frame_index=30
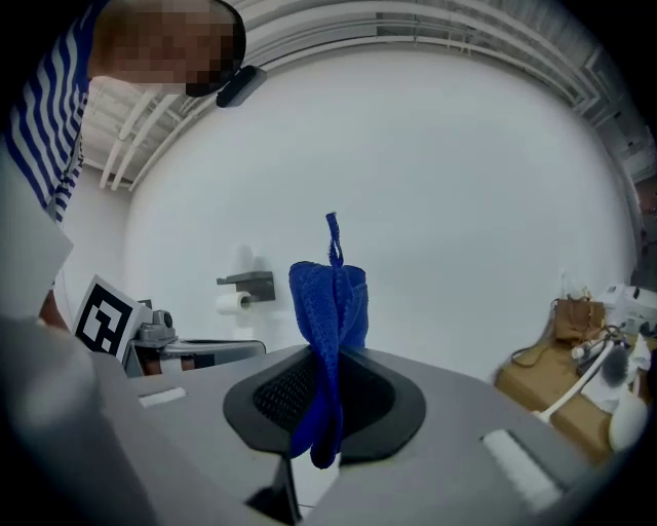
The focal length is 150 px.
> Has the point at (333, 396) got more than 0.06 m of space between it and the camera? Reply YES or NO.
YES.
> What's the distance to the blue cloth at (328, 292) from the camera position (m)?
The blue cloth at (328, 292) appears at a camera distance of 0.104 m.
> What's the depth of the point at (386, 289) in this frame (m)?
In this image, the depth of the point at (386, 289) is roughly 0.446 m.
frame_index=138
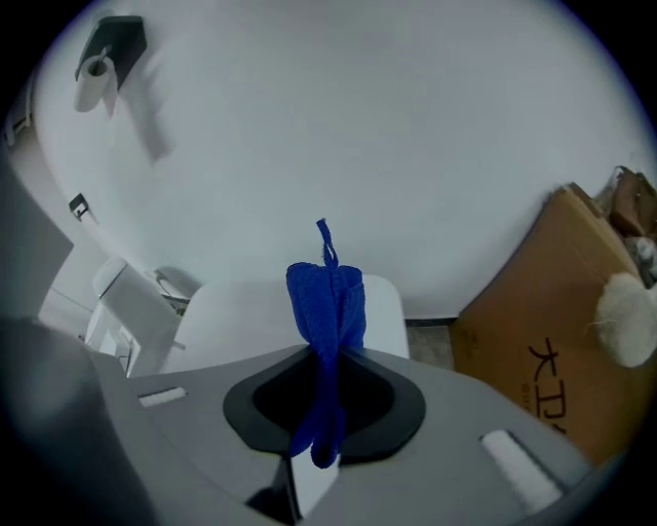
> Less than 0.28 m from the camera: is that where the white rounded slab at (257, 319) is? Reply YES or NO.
YES.
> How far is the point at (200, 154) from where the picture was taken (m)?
From where the picture was taken, the point at (200, 154) is about 0.210 m away.
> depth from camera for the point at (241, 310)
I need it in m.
The point at (241, 310) lies at roughly 0.235 m from the camera.
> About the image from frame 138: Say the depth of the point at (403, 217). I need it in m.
The camera's distance to the point at (403, 217) comes out to 0.272 m.
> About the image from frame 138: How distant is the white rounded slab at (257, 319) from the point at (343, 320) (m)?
The actual distance between the point at (343, 320) and the white rounded slab at (257, 319) is close to 0.176 m.
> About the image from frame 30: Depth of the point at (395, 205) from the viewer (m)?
Along the camera's viewing axis, the point at (395, 205) is 0.455 m out.
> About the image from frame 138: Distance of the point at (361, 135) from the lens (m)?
The point at (361, 135) appears at a camera distance of 0.181 m.
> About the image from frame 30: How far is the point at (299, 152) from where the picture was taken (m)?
The point at (299, 152) lies at roughly 0.535 m from the camera.
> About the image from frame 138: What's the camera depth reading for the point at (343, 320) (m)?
In camera coordinates, the point at (343, 320) has a depth of 0.101 m.
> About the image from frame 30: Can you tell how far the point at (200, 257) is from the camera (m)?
The estimated depth of the point at (200, 257) from the camera is 0.608 m.
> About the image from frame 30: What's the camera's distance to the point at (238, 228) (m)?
The distance from the camera to the point at (238, 228) is 0.564 m.
